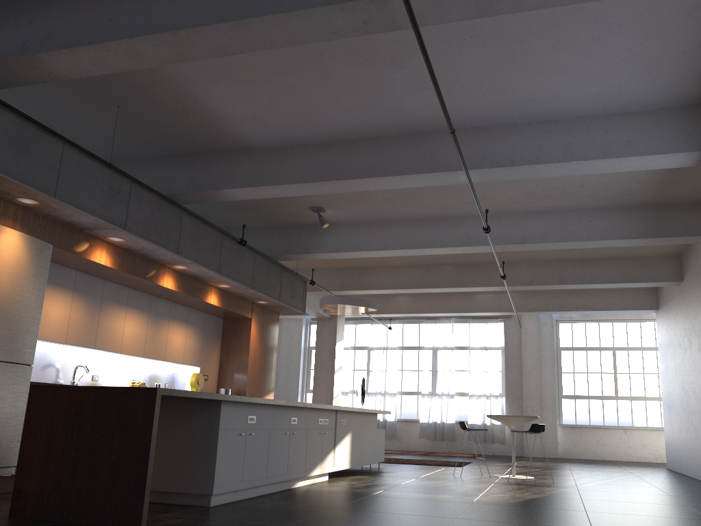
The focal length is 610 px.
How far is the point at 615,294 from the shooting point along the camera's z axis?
46.3 feet

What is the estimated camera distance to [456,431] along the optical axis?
1707cm

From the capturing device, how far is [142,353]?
8.50 m

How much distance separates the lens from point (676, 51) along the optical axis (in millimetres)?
5224

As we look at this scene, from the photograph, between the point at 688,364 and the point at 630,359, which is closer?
the point at 688,364

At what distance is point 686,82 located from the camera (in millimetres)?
5689

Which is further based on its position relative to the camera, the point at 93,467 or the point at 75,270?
the point at 75,270

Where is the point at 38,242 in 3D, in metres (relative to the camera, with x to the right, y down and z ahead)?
(-3.39, -0.34, 6.08)

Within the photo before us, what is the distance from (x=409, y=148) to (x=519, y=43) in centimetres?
194

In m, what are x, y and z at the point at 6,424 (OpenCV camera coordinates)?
(-3.45, 1.38, 5.66)

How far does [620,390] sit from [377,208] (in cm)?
1051

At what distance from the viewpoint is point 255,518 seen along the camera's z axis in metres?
4.77

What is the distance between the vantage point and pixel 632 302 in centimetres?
1398

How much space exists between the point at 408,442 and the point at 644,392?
6573 millimetres

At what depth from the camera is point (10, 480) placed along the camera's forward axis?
5.81 meters

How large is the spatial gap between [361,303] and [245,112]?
14.6 feet

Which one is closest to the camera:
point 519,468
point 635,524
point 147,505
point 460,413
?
point 147,505

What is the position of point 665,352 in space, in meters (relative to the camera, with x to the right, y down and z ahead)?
(6.24, 1.64, 13.06)

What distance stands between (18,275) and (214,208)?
402 centimetres

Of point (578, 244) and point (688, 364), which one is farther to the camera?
point (688, 364)

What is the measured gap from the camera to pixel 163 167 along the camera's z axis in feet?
25.4

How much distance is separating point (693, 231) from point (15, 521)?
8555mm

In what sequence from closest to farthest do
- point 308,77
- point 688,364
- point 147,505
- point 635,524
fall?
point 147,505 < point 635,524 < point 308,77 < point 688,364
